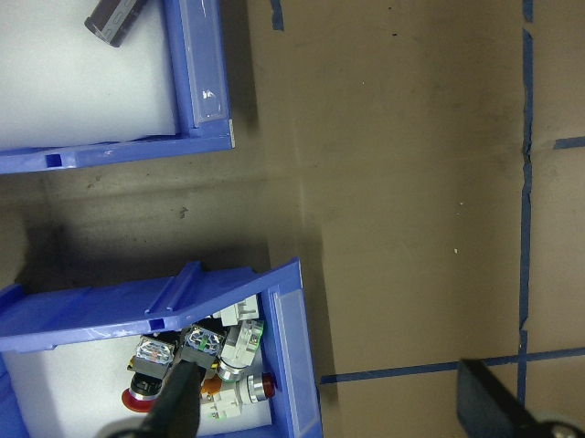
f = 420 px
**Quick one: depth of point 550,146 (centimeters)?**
43.1

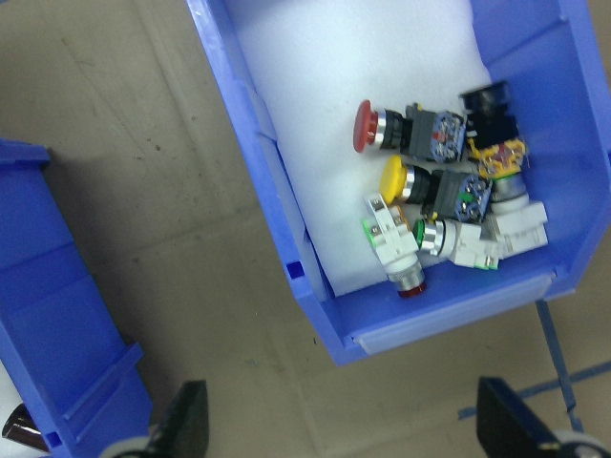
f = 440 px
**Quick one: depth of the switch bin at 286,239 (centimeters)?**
25.5

